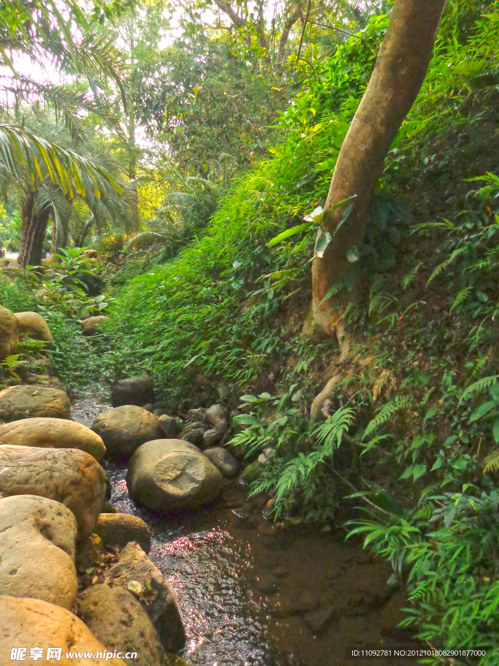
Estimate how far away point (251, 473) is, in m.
4.26
